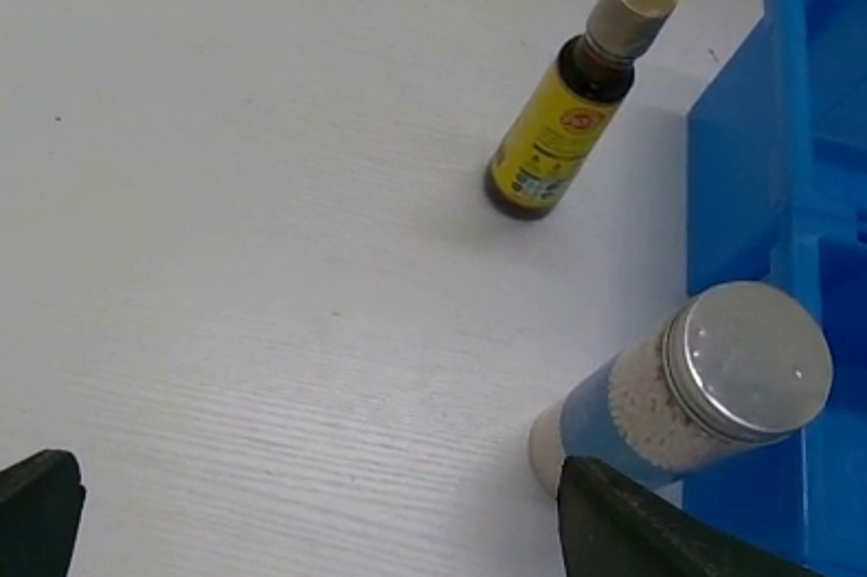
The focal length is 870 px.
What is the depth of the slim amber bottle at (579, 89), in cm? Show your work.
True size ≈ 3.5 cm
Opposite edges: (549, 70), (614, 111)
Apparent size = √((614 - 549)² + (111 - 70)²) = 77 px
Distance = focal length × true size / apparent size = 870 × 3.5 / 77 = 39.5 cm
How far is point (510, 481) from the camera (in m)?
0.423
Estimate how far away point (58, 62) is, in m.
0.462
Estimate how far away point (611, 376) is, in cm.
34.7
